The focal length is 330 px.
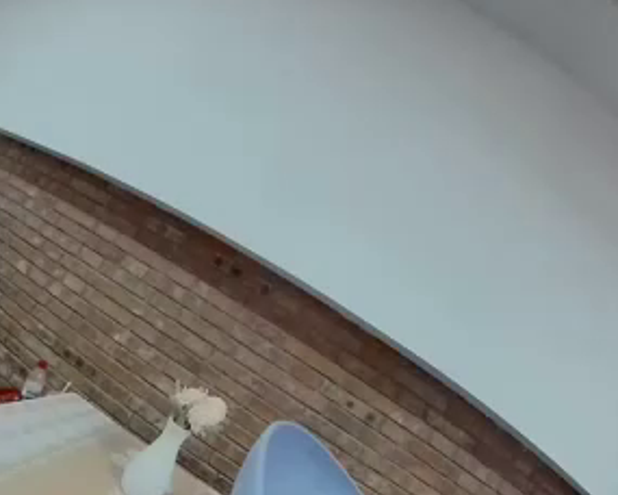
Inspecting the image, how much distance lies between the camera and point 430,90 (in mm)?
1382

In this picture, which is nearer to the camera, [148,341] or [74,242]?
[148,341]

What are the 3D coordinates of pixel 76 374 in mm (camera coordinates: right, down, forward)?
(-854, 426, 950)

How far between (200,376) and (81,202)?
0.898 metres

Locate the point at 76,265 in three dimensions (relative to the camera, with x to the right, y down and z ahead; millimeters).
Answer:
(-897, 19, 1107)

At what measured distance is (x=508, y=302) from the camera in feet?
3.642

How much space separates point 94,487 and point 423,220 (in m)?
1.233

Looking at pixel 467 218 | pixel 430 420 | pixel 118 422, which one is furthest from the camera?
pixel 467 218

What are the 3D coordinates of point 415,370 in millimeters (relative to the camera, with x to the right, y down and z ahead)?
(390, 408, 1118)

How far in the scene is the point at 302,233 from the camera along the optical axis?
109.5cm

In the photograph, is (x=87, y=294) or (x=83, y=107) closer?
(x=87, y=294)

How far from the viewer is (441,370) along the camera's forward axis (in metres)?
0.996

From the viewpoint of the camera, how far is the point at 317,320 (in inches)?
44.73

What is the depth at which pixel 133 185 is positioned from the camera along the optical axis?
1.100 m

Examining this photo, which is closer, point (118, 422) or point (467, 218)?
point (118, 422)

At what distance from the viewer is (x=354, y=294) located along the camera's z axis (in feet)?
3.429

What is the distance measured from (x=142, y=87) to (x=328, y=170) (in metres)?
0.835

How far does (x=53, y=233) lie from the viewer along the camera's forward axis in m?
1.150

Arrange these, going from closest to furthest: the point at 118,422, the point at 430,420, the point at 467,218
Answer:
the point at 118,422 → the point at 430,420 → the point at 467,218

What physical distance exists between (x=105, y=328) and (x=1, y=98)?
136.3cm

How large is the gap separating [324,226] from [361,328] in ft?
1.212

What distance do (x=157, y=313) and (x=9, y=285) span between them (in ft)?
2.387

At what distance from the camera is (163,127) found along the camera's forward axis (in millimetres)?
1202
